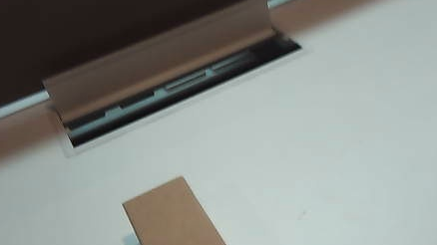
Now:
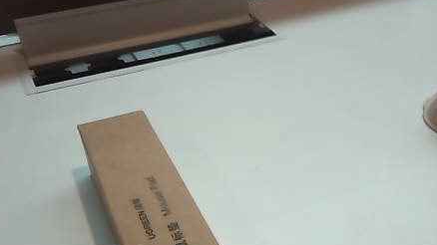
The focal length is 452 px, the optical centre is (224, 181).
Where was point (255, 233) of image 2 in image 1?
out of view
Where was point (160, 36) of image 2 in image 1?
[184, 68]
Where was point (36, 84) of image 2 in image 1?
[73, 143]
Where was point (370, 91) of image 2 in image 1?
[411, 102]
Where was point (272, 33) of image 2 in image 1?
[297, 46]
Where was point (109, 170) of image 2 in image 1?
out of view
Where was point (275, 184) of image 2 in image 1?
[325, 230]
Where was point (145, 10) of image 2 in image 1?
[166, 46]
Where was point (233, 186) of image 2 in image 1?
[283, 238]
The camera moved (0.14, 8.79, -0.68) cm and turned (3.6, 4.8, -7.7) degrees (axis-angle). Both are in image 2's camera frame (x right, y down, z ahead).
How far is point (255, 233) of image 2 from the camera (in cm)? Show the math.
In image 1: out of view, so can't triangulate
Depth by eye ≈ 42.9 cm
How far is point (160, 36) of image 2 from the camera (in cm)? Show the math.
In image 1: (184, 68)
Lens distortion: small
Without the rotation = (184, 68) rotated by (-3.6, -4.8, 7.7) degrees = (160, 90)
Parallax in y = 90 - 36 = 54 px
Pixels from centre = 90 - 181 = -91 px
Depth = (focal length * move down - pixels from centre * move ahead) / parallax = (452 * 8.79 - (-91) * (-0.68)) / 54 = (3973.08 - 61.88) / 54 = 3911.2 / 54 = 72.4 cm
